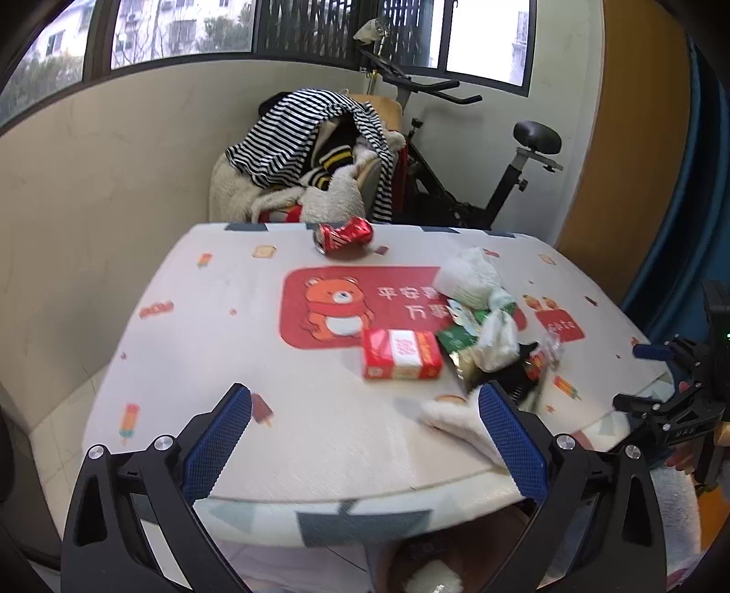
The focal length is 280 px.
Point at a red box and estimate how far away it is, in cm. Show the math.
Position in the image: (391, 353)
Edges: (363, 353), (440, 353)
Span in pixels = 440 - 363 = 77 px
Physical span: about 8.8 cm
Depth = focal length * physical span / span in pixels = 280 * 8.8 / 77 = 32.0 cm
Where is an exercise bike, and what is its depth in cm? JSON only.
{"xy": [429, 205], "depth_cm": 114.0}
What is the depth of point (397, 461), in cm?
23.4
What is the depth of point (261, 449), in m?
0.23
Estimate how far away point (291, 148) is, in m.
0.77
